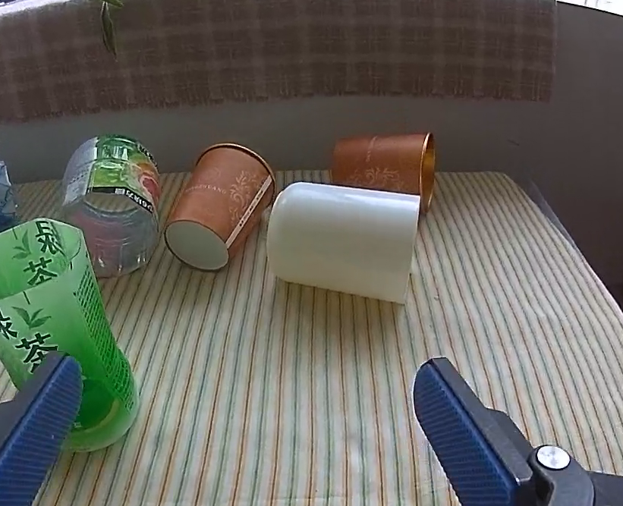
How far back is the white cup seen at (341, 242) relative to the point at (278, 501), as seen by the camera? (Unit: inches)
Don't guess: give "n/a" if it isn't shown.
Roughly 3.4 inches.

